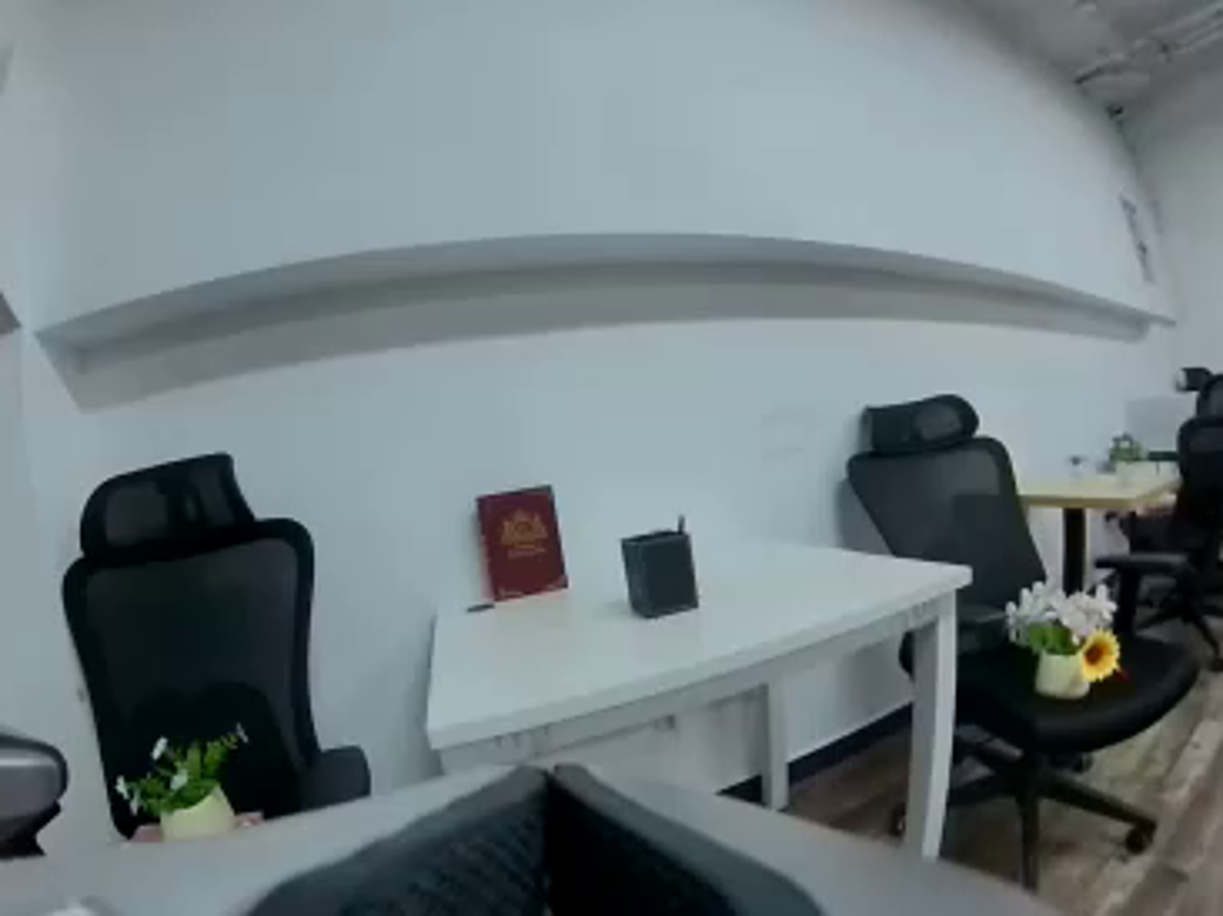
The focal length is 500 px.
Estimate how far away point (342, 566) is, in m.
1.023
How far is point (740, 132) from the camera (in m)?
1.054
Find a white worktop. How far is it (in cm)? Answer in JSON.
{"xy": [783, 613], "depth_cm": 65.3}
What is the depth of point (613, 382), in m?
1.155
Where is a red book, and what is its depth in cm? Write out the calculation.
Pixel: (519, 543)
Opposite edges: (481, 550), (560, 537)
Span in the image = √((560 − 481)² + (550 − 537)²) = 80 px
Real span ≈ 16.7 cm
Depth = focal length × real span / span in the image = 500 × 16.7 / 80 = 104.4 cm
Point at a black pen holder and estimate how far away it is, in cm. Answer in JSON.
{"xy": [659, 569], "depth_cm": 73.7}
